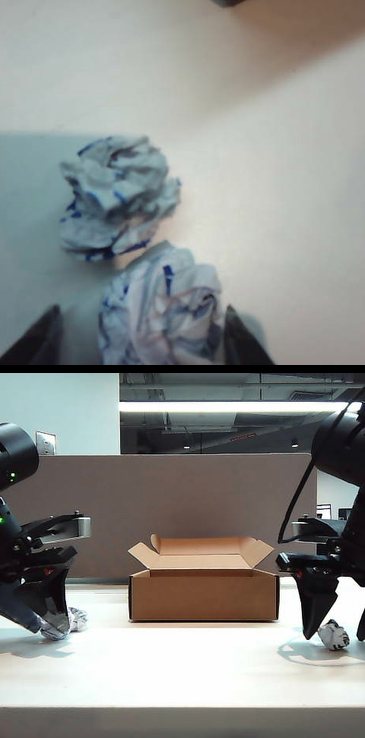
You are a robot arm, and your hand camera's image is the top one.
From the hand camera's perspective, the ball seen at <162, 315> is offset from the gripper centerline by 0.004 m up.
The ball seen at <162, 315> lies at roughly 0.092 m from the camera.
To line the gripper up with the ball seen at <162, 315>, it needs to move 0.005 m to the right.
